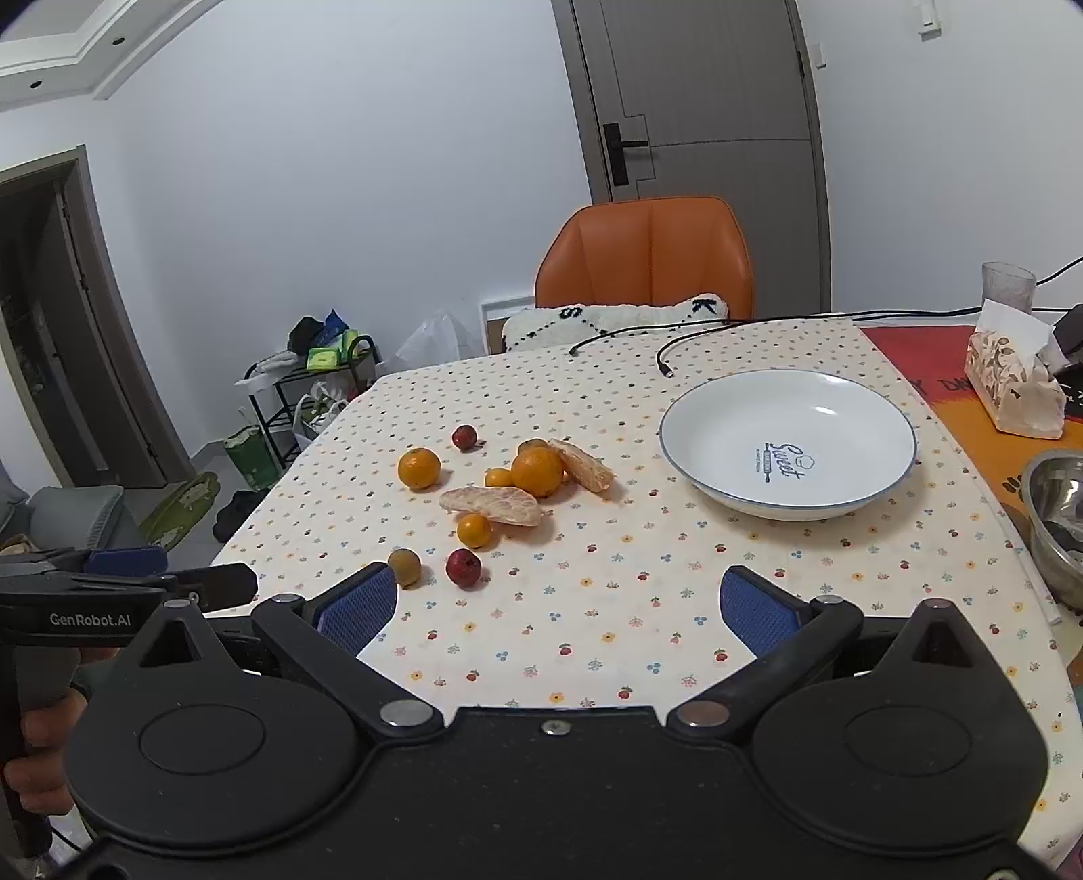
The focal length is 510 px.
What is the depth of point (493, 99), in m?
1.53
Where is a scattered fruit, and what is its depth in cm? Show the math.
Location: (419, 468)
Opposite edges: (404, 484), (434, 454)
Size in pixels = sqrt((434 - 404)**2 + (484 - 454)**2) = 42 px
Actual size ~ 4.0 cm
Distance = focal length * actual size / size in pixels = 510 * 4.0 / 42 = 48.6 cm
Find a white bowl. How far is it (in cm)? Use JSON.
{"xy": [776, 444], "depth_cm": 40.7}
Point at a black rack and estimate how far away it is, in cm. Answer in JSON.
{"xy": [310, 374], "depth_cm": 194.8}
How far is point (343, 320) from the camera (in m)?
2.04
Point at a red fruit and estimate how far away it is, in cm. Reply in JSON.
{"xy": [464, 566], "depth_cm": 33.6}
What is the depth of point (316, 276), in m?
1.94
